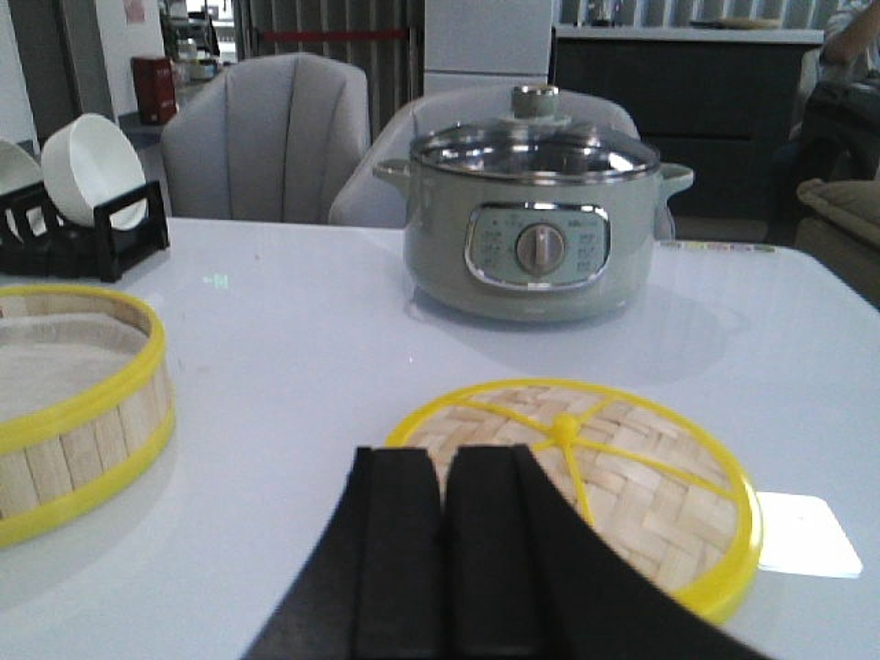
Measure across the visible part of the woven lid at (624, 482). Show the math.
True size ≈ 20.9 cm
Edge pixels: (446, 395), (759, 549)
Size in the image = √((759 - 446)² + (549 - 395)²) = 349 px
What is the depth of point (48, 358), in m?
0.49
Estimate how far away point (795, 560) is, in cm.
36.4
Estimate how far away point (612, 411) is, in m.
0.43
